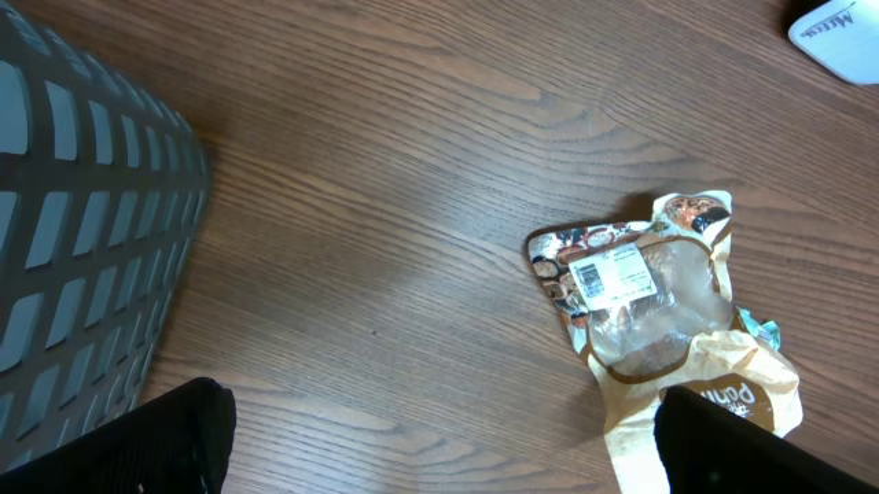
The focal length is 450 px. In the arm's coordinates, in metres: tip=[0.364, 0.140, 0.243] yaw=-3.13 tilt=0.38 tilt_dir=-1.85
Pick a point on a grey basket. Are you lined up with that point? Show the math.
Grey basket: at (105, 176)
Where the gripper would land: (404, 261)
Offset right in the picture ≈ -0.114 m
Offset up in the picture ≈ 0.052 m
Picture right, in the arm's axes = (cos(yaw), sin(yaw)) = (cos(-3.13), sin(-3.13)) = (-1.000, -0.012)
Picture up, in the arm's axes = (-sin(yaw), cos(yaw)) = (0.012, -1.000)
Move = offset right · picture right + offset up · picture up = -0.114 · (-1.000, -0.012) + 0.052 · (0.012, -1.000) = (0.115, -0.051) m
Target = tip + move = (0.364, 0.140) + (0.115, -0.051) = (0.479, 0.089) m
Length of the move = √(0.115² + (-0.051)²) = 0.126 m
Lined up (within 0.02 m)? 0.126 ≥ 0.02, so no
